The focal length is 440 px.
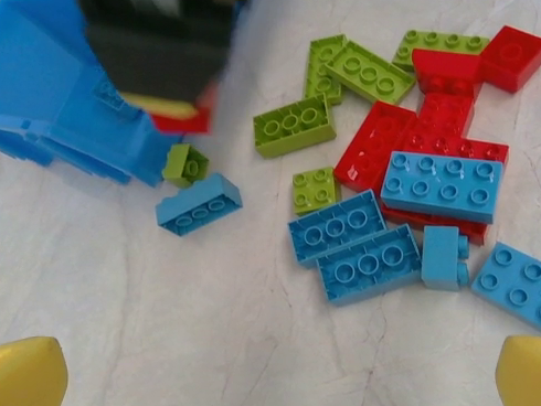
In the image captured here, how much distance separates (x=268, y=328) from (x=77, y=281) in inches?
8.08

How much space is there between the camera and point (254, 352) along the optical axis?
306mm

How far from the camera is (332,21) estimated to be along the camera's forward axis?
0.390 meters

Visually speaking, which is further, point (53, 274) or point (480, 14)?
point (53, 274)

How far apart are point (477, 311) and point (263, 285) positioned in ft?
0.475

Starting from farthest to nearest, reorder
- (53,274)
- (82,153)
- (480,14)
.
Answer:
1. (53,274)
2. (82,153)
3. (480,14)

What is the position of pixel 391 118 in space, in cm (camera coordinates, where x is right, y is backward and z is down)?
(8.6, -30.5, -6.0)

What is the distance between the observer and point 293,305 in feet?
1.005

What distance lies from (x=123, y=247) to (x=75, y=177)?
12.3 centimetres

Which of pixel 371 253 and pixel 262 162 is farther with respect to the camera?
pixel 262 162

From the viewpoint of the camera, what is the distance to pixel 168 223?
355 millimetres

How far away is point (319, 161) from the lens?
34.1 cm

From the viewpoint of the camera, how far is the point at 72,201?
1.491 ft

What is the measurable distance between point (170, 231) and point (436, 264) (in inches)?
8.34

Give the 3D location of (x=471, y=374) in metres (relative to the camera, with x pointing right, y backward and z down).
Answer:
(0.114, -0.244, 0.097)

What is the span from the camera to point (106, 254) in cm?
40.5

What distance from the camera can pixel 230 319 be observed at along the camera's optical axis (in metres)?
0.324

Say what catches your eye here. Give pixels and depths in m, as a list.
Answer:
- red brick (182, 125): 0.244 m
